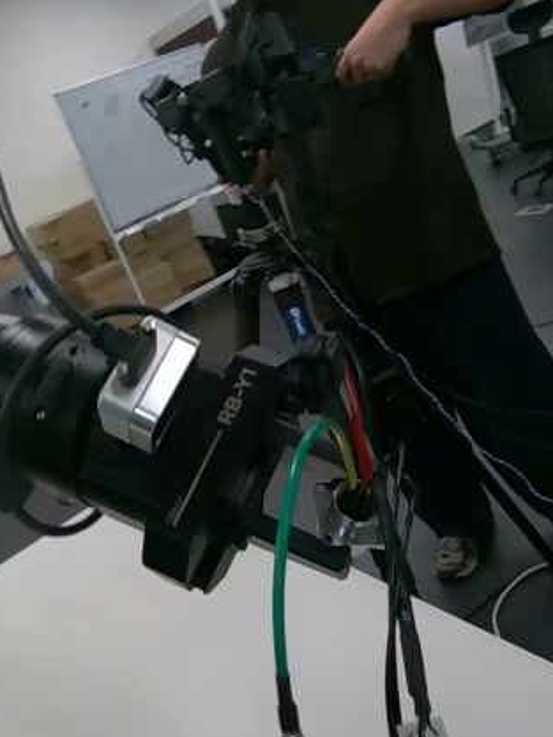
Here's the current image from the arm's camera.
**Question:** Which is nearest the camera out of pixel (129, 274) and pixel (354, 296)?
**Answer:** pixel (354, 296)

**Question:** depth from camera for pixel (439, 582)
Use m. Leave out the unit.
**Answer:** 1.79

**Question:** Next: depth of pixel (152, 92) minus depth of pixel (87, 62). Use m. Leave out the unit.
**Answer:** -4.20

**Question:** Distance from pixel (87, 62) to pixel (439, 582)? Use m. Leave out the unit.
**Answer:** 4.86

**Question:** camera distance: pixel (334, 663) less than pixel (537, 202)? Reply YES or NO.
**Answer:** YES

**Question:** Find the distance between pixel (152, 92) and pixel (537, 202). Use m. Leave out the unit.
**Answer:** 4.09

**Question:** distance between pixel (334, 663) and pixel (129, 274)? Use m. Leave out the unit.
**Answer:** 4.65

